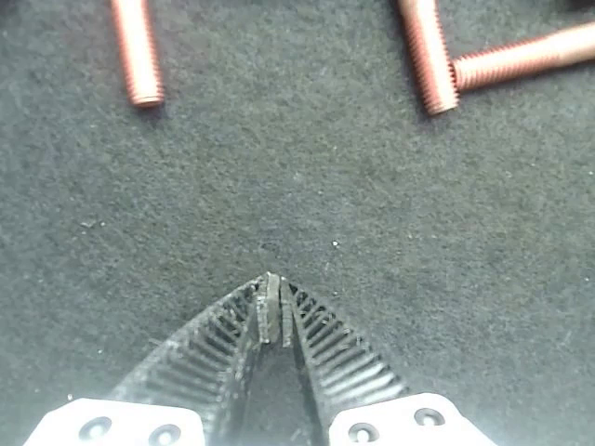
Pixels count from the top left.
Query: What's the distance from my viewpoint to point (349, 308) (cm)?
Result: ~13 cm
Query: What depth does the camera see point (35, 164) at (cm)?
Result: ~12 cm
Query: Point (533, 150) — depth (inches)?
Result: ~5 in
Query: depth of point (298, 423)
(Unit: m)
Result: ~0.13 m
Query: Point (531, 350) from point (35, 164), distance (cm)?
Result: ~16 cm
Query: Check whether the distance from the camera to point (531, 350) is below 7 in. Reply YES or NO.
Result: YES
